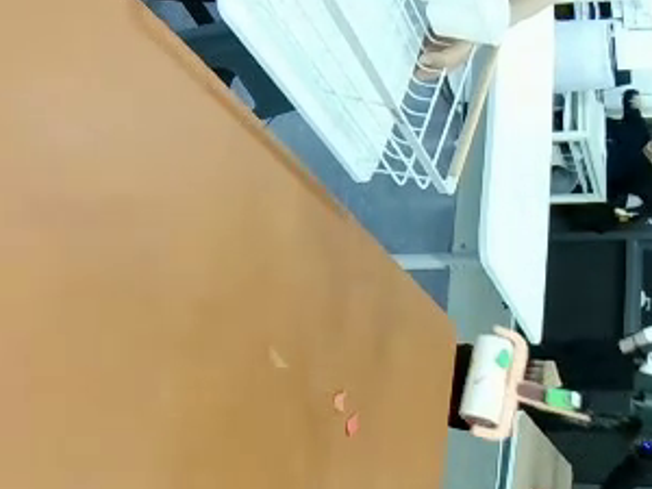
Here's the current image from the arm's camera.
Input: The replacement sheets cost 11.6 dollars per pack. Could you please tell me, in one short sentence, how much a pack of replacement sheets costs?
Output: A pack of replacement sheets costs 11.6 dollars.
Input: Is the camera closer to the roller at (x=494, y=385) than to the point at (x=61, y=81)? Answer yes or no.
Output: no
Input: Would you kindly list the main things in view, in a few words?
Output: Tables, lint roller, white wire rack, small scraps
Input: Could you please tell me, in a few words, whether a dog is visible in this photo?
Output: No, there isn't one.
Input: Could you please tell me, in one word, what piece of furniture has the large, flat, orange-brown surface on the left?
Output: Table
